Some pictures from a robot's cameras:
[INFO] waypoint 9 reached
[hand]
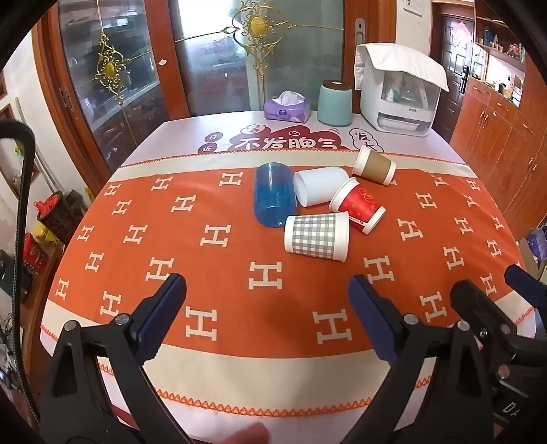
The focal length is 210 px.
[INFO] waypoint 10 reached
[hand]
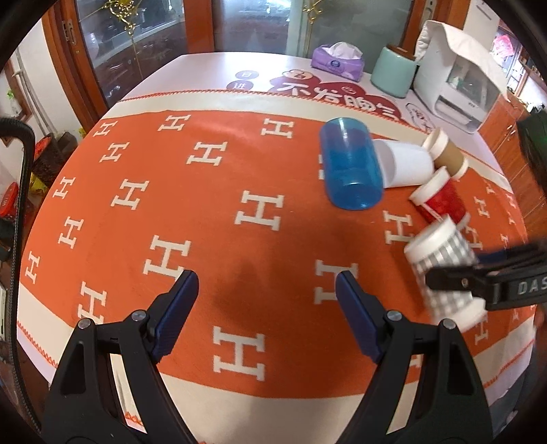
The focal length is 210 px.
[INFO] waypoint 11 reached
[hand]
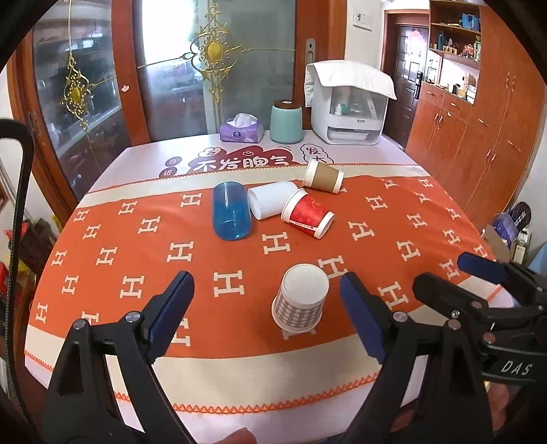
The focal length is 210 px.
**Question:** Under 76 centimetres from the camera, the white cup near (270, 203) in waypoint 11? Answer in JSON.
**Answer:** {"estimate": true}

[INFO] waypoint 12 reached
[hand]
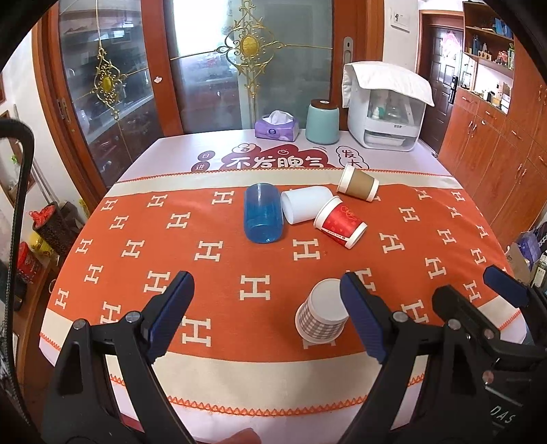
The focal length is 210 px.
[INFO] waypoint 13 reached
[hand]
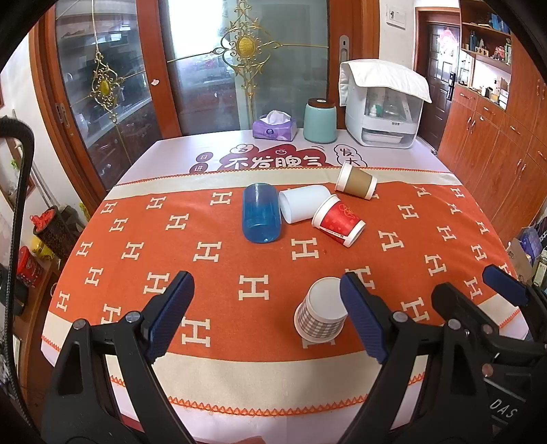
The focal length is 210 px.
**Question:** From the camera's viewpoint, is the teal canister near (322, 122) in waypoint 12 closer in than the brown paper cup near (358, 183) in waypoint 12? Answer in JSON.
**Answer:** {"estimate": false}

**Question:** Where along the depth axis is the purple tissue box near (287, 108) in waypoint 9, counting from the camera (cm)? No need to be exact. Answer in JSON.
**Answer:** {"estimate_cm": 60}

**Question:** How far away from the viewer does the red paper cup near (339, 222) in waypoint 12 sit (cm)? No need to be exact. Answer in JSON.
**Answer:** {"estimate_cm": 35}

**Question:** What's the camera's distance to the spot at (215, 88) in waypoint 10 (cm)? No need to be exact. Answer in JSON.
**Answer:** {"estimate_cm": 37}

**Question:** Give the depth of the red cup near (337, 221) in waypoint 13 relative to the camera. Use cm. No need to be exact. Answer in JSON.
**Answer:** {"estimate_cm": 35}

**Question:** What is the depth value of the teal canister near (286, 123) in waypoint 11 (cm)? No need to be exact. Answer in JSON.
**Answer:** {"estimate_cm": 64}

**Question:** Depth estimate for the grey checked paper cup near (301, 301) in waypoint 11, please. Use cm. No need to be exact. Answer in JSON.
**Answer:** {"estimate_cm": 22}

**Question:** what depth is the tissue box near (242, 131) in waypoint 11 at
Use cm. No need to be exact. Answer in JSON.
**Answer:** {"estimate_cm": 66}

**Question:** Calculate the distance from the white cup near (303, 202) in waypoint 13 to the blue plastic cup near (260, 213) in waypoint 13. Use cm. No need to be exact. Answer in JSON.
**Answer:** {"estimate_cm": 8}

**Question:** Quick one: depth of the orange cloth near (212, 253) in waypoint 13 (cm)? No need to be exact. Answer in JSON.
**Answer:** {"estimate_cm": 37}

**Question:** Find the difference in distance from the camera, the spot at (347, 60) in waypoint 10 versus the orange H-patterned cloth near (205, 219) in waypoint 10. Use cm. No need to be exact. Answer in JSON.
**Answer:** {"estimate_cm": 18}

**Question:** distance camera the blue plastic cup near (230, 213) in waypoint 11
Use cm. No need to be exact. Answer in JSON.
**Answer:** {"estimate_cm": 36}

